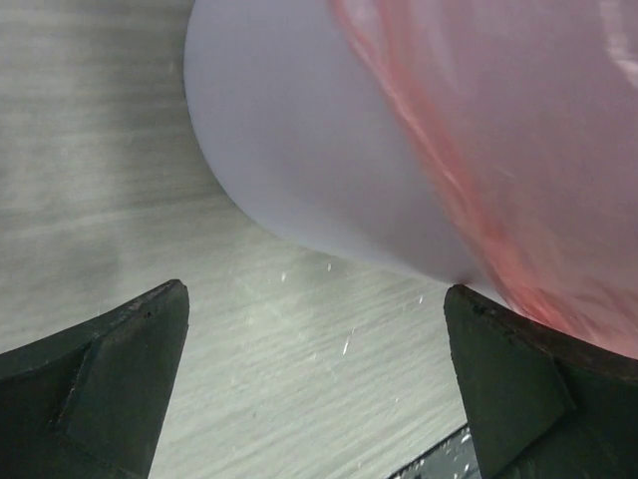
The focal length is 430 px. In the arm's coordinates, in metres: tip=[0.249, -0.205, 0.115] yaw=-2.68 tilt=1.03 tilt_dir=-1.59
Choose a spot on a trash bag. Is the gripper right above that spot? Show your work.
Trash bag: at (632, 248)
Spot straight below the gripper: (204, 274)
Gap right in the image ≈ 0.024 m
Gap up in the image ≈ 0.017 m
Image right, in the arm's axes = (cos(yaw), sin(yaw)) = (cos(-2.68), sin(-2.68)) = (-0.895, -0.445)
Image up, in the arm's axes = (-sin(yaw), cos(yaw)) = (0.445, -0.895)
Move = gap right · image right + gap up · image up = 0.024 · (-0.895, -0.445) + 0.017 · (0.445, -0.895) = (-0.014, -0.026) m
Goal = tip + move = (0.249, -0.205) + (-0.014, -0.026) = (0.235, -0.231) m
Length of the move = √((-0.014)² + (-0.026)²) = 0.030 m
Lined up (within 0.02 m)? 0.030 ≥ 0.02, so no
